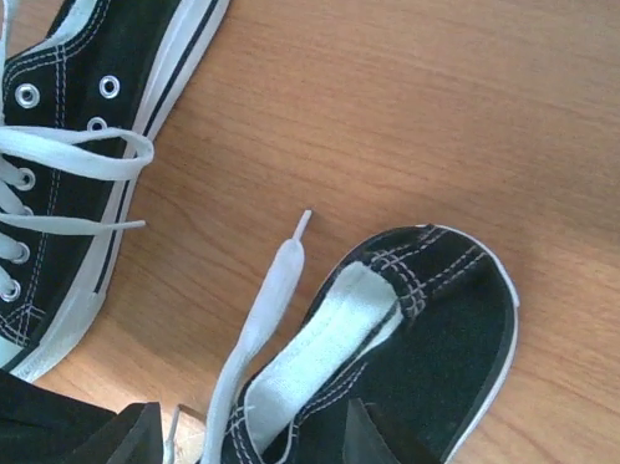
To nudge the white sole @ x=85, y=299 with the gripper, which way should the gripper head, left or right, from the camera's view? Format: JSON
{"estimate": "left"}

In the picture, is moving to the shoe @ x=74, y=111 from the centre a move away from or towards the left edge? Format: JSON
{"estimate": "towards"}

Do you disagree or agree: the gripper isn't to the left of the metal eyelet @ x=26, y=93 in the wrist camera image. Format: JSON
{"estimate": "agree"}

